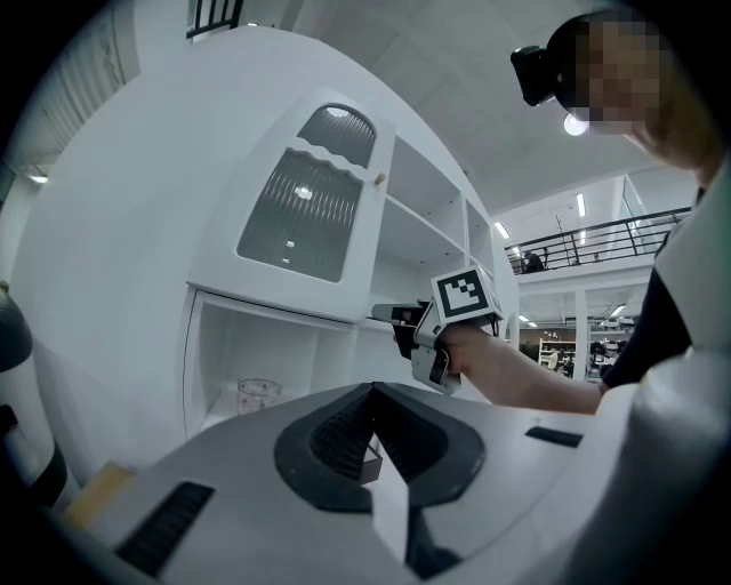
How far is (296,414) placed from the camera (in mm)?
66

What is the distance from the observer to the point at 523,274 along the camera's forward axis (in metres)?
3.020

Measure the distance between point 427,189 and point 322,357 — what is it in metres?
0.776

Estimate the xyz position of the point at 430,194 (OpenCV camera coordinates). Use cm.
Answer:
(28.4, -45.4, 69.8)

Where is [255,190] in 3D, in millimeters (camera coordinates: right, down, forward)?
(-192, -178, 238)

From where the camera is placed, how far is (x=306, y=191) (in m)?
0.285

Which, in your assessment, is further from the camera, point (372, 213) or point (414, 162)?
point (414, 162)

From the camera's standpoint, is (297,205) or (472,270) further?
(297,205)

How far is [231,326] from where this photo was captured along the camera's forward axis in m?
0.382

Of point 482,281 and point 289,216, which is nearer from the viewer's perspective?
point 482,281

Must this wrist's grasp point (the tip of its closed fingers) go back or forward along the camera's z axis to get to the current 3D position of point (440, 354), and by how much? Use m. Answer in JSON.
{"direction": "forward", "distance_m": 0.095}

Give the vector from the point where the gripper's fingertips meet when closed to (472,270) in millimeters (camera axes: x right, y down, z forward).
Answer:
(119, -83, 81)

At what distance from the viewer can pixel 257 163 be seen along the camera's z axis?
9.38 inches

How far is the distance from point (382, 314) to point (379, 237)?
39.0 cm

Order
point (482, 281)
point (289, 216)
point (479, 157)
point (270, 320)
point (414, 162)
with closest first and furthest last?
point (482, 281), point (289, 216), point (270, 320), point (414, 162), point (479, 157)

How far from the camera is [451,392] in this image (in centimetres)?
19.7

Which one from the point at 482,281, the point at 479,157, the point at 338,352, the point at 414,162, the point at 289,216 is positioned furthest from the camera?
the point at 479,157

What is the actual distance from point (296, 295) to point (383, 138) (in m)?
0.500

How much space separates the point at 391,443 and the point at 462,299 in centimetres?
16.4

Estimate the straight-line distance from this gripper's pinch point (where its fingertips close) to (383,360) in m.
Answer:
0.564

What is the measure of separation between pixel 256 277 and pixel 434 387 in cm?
29.6

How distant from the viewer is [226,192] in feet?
0.701

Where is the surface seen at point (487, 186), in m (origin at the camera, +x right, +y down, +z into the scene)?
(3.165, -2.852, 3.597)

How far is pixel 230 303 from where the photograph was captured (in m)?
0.223

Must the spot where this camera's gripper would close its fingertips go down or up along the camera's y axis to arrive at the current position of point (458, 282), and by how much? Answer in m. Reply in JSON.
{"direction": "up", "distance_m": 0.067}

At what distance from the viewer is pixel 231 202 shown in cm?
21.8

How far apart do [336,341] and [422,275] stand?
0.509 meters
